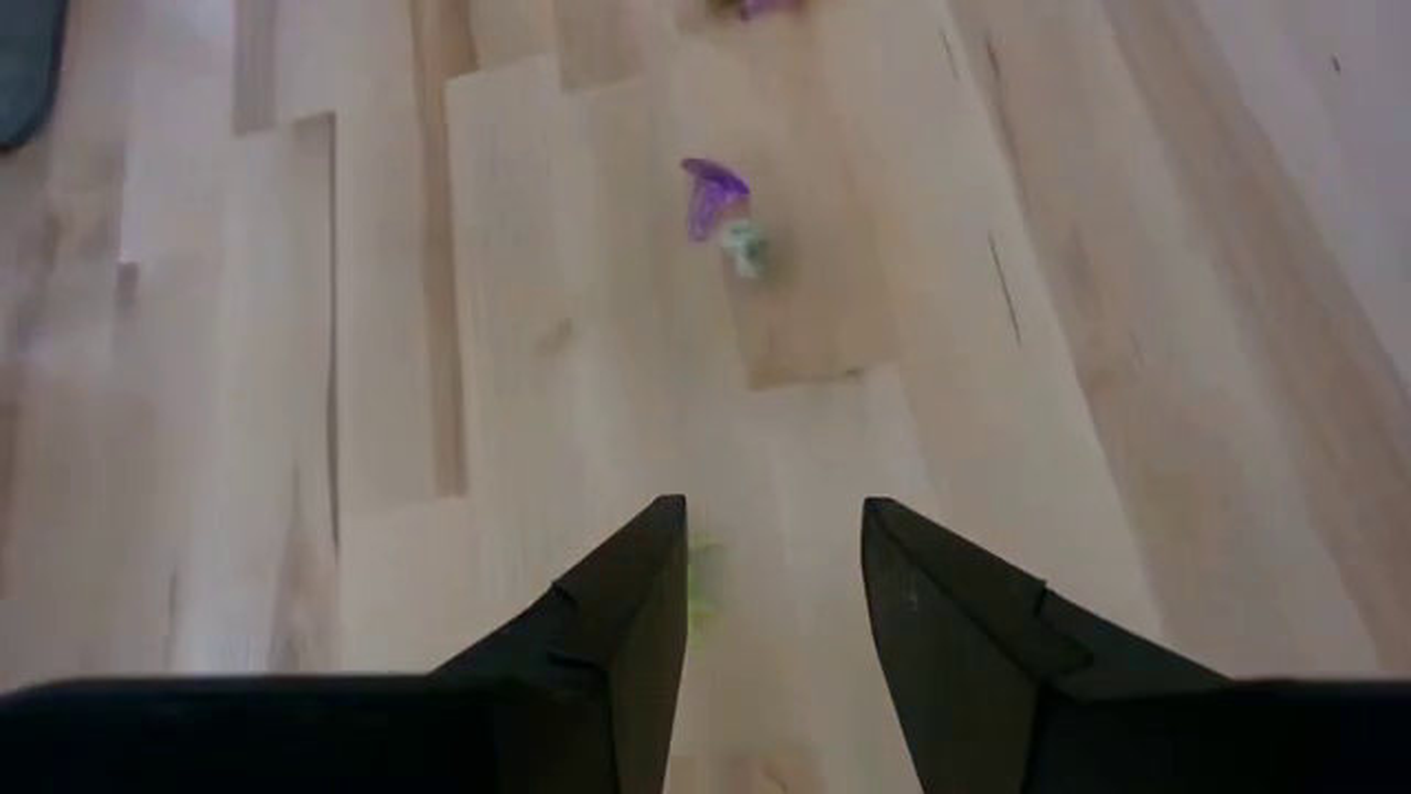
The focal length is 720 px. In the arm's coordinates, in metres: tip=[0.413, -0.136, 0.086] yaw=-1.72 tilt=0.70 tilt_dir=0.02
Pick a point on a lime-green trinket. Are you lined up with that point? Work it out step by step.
Lime-green trinket: pixel (704, 583)
Spot straight below the gripper: (797, 583)
Gap right in the image ≈ -0.025 m
Gap up in the image ≈ 0.000 m
Image right, in the arm's axes = (cos(yaw), sin(yaw)) = (cos(-1.72), sin(-1.72)) = (-0.149, -0.989)
Image up, in the arm's axes = (-sin(yaw), cos(yaw)) = (0.989, -0.149)
Move = gap right · image right + gap up · image up = -0.025 · (-0.149, -0.989) + 0.000 · (0.989, -0.149) = (0.004, 0.025) m
Target = tip + move = (0.413, -0.136) + (0.004, 0.025) = (0.417, -0.111) m
Length of the move = √(0.004² + 0.025²) = 0.025 m
Lined up (within 0.02 m)? 0.025 ≥ 0.02, so no
